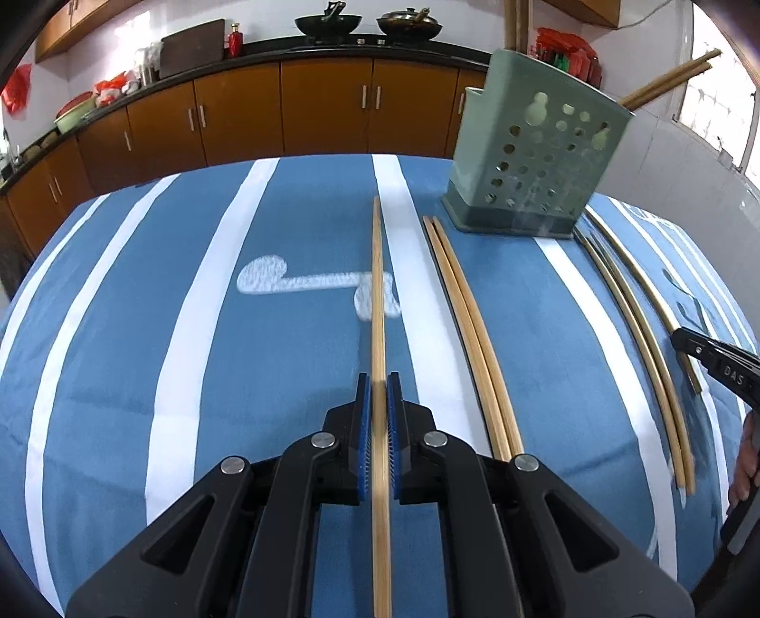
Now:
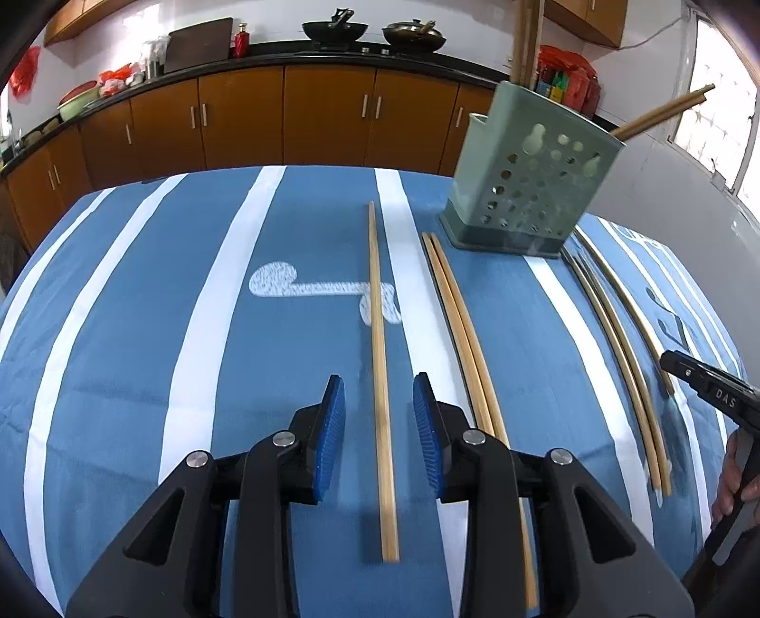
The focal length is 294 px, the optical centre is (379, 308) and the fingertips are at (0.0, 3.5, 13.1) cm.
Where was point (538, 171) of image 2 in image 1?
[544, 144]
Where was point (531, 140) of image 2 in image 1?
[534, 110]
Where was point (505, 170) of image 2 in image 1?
[508, 144]
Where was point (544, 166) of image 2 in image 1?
[550, 138]
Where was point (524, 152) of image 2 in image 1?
[527, 124]
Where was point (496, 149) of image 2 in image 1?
[495, 121]
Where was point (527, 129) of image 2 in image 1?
[527, 97]
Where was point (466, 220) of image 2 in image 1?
[469, 201]
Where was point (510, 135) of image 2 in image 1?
[510, 105]
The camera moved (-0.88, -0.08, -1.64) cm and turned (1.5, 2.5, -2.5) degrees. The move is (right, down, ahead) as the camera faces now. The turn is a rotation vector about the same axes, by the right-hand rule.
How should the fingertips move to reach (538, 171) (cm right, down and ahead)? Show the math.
Same point in image 1: (544, 144)
Lens distortion: too large to triangulate
Depth by eye ≈ 18.0 cm
Right of the camera ≈ 12.0 cm
Down from the camera ≈ -10.3 cm
From the fingertips = (right, down, depth) - fingertips = (12.0, -10.3, 18.0) - (0.0, 3.5, 13.1) = (12.0, -13.8, 4.9) cm
Between the fingers? no
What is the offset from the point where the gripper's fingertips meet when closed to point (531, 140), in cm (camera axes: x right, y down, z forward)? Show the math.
Same point in image 1: (534, 110)
Lens distortion: too large to triangulate
Depth by eye ≈ 15.8 cm
Right of the camera ≈ 10.5 cm
Down from the camera ≈ -11.6 cm
From the fingertips = (right, down, depth) - fingertips = (10.5, -11.6, 15.8) - (0.0, 3.5, 13.1) = (10.5, -15.1, 2.7) cm
Between the fingers? no
